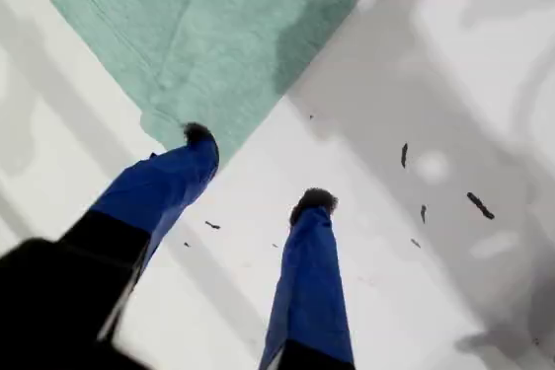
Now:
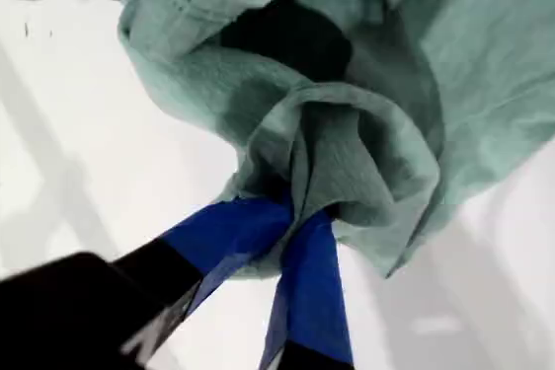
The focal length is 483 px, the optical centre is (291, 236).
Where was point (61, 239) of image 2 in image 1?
[48, 111]
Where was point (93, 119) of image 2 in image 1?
out of view
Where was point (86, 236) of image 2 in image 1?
[67, 97]
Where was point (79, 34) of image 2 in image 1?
out of view
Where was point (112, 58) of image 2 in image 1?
out of view
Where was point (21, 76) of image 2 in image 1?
out of view
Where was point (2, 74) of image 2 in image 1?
out of view
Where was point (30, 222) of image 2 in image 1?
[17, 103]
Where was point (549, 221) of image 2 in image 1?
out of view
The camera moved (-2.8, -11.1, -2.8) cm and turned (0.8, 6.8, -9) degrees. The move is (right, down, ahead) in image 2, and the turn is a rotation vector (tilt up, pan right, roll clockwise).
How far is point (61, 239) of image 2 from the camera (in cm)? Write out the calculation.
Same point in image 1: (48, 111)
Lens distortion: small
Corrected for the turn = (48, 111) rotated by (-0.8, -6.8, 9) degrees = (-3, 66)
Disparity in y = 66 − 239 = -173 px
Pixels from centre = 66 − 236 = -170 px
Depth = (focal length × move down − pixels from centre × move ahead) / disparity = (483 × (-11.1) − (-170) × (-2.8)) / (-173) = (-5361.3 − 476) / (-173) = -5837.3 / (-173) = 33.7 cm
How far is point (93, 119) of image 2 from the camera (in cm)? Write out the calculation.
Same point in image 1: out of view, so can't triangulate
Depth ≈ 28.8 cm
